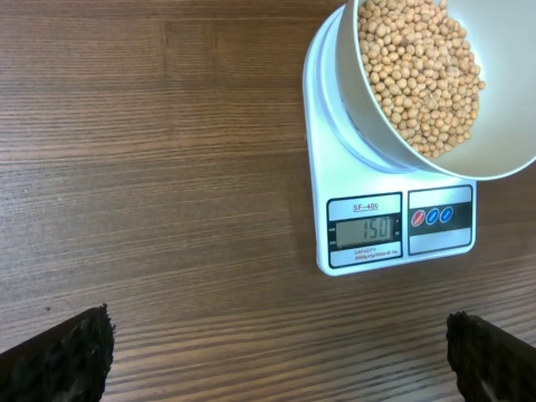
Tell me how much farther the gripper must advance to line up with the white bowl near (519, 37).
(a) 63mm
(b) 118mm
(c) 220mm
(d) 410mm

c

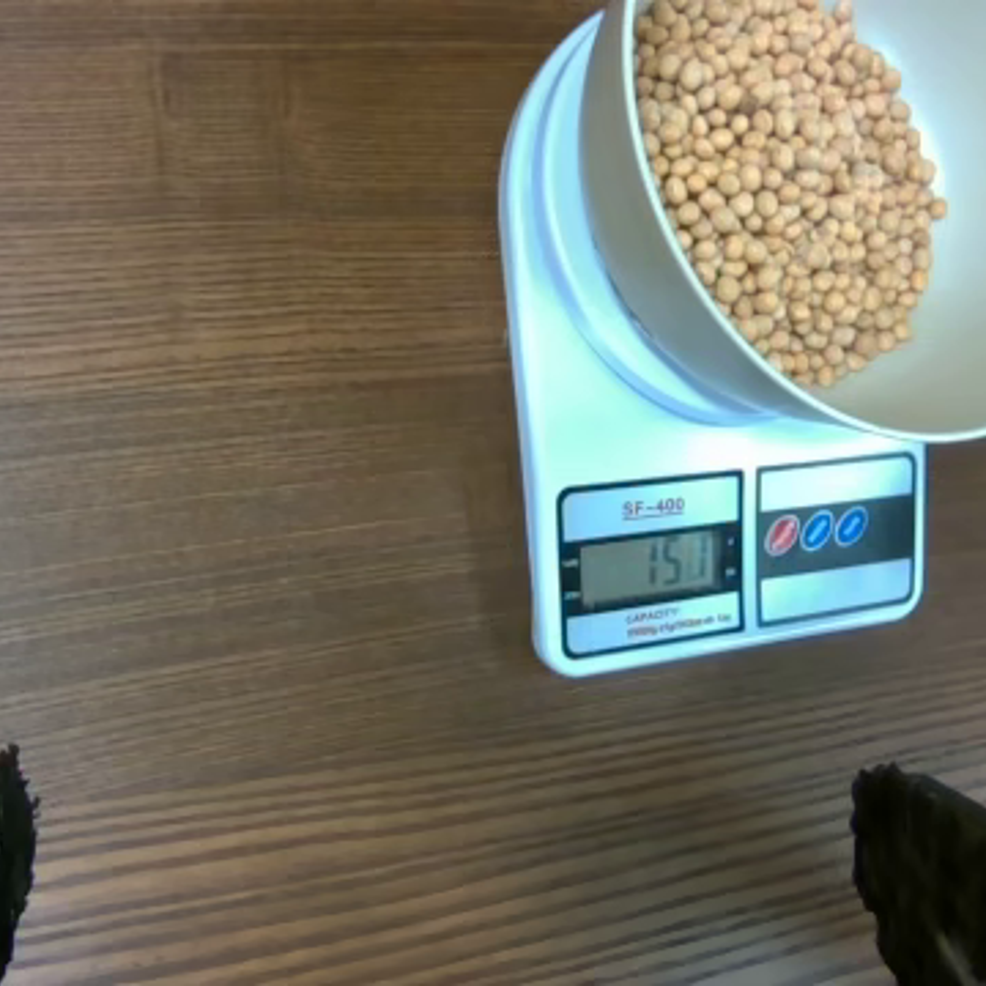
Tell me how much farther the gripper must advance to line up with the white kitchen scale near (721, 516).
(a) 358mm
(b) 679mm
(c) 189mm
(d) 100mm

c

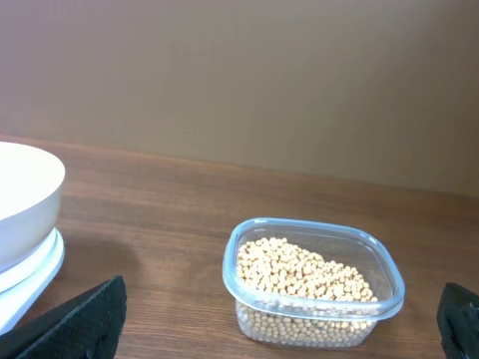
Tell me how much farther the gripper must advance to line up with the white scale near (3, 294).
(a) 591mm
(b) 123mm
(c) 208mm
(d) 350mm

b

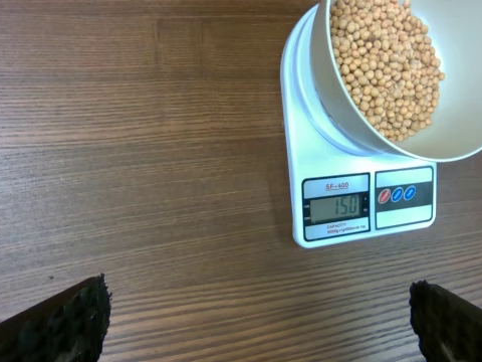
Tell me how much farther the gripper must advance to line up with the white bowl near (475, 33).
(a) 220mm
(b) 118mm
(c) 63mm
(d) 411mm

a

